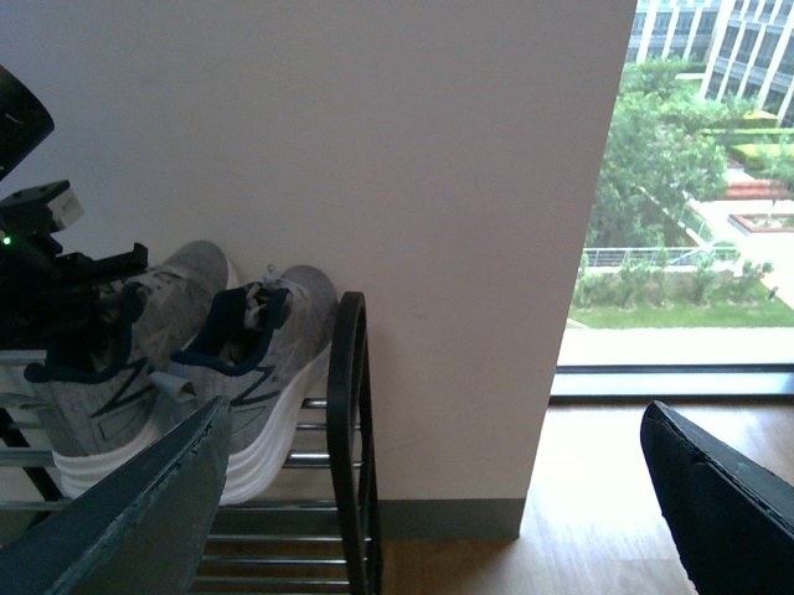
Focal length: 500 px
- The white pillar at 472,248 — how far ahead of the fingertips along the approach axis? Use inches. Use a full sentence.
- The gripper's remaining advance to be level with the white pillar at 472,248 is 16.0 in.
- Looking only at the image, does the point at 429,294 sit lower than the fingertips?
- No.
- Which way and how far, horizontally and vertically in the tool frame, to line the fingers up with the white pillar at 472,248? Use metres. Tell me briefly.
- Go 0.070 m right and 0.142 m down.
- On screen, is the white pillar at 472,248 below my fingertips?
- No.
